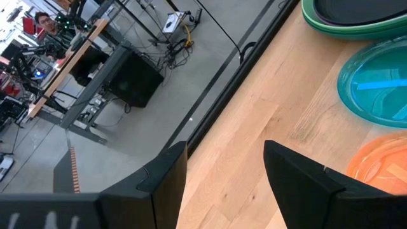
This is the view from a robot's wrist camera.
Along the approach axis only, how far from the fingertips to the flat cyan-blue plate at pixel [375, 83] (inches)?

8.2 inches.

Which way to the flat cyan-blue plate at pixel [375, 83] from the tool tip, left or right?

Right.

